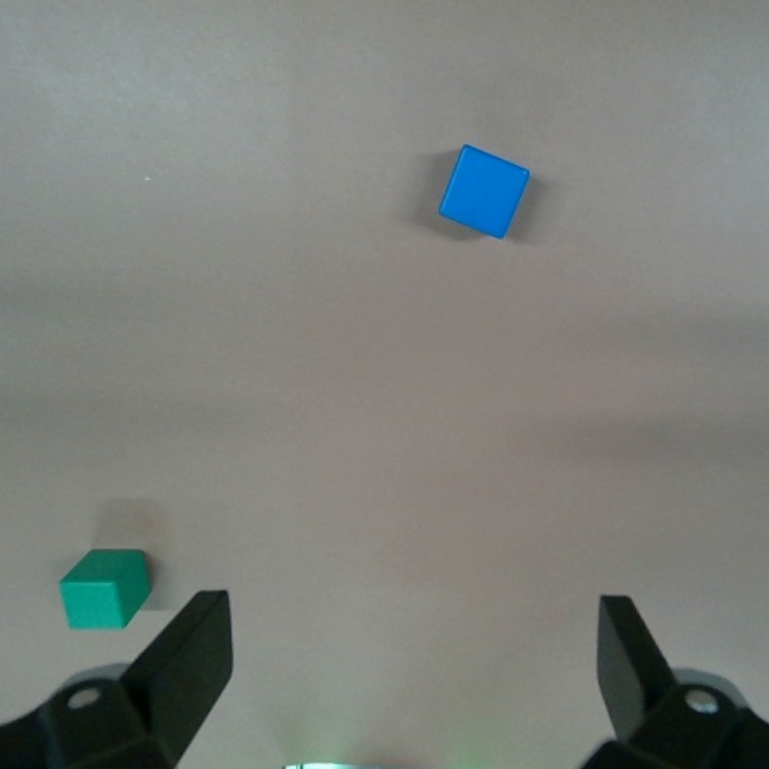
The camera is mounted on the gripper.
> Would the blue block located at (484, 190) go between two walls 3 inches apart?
yes
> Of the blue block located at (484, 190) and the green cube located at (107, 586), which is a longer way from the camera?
the green cube
